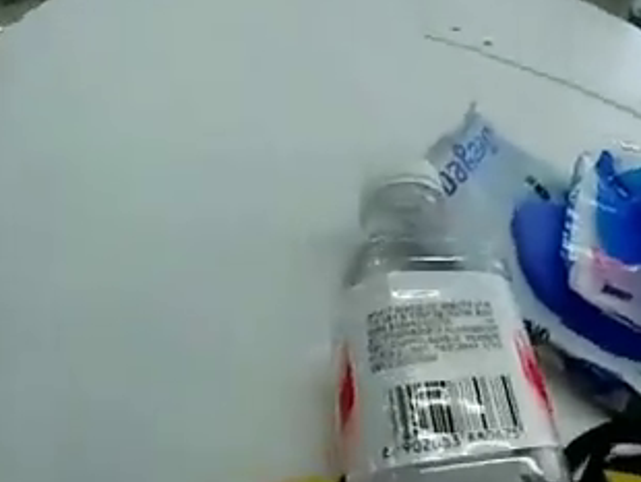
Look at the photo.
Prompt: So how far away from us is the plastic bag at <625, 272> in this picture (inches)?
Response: roughly 5.9 in

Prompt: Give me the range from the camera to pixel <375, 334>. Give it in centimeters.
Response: roughly 10.6 cm

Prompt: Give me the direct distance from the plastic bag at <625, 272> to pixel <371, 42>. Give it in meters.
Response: roughly 0.269 m

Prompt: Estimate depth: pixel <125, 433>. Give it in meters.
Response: roughly 0.127 m

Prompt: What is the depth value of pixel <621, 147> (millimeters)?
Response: roughly 292 mm

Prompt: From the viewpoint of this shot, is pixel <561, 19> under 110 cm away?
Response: yes

